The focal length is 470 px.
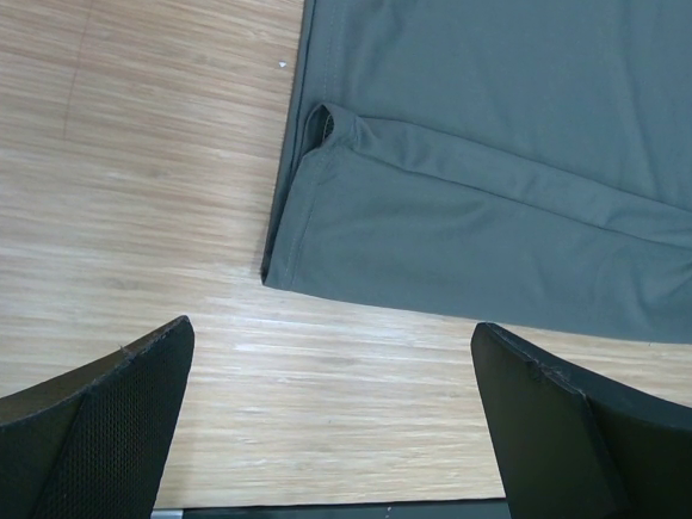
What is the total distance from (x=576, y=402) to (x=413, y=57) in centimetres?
26.9

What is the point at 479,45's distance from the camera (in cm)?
31.4

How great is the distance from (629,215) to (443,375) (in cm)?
19.5

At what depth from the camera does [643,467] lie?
0.066m

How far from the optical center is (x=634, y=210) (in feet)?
1.210

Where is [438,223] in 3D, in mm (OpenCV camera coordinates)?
(65, -25, 328)

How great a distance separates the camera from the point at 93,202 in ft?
0.878

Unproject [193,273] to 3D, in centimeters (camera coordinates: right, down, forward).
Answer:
(-9.4, 0.9, 29.0)

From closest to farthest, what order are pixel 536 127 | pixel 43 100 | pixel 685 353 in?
pixel 43 100 → pixel 536 127 → pixel 685 353

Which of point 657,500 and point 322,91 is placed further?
point 322,91

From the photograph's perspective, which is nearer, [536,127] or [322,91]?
[322,91]

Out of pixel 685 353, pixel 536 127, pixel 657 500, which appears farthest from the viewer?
pixel 685 353

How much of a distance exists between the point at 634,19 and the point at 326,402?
35.6cm

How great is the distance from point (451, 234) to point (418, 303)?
0.055 m

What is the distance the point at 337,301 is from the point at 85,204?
0.164 m

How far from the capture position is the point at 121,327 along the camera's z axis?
0.283m

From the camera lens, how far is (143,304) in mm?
285

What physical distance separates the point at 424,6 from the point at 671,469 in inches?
12.00

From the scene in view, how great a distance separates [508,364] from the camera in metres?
0.117

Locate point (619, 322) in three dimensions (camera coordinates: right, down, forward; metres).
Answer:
(0.231, 0.053, 0.390)

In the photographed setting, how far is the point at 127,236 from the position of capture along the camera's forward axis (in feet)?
0.903

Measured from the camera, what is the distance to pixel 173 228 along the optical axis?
282 millimetres
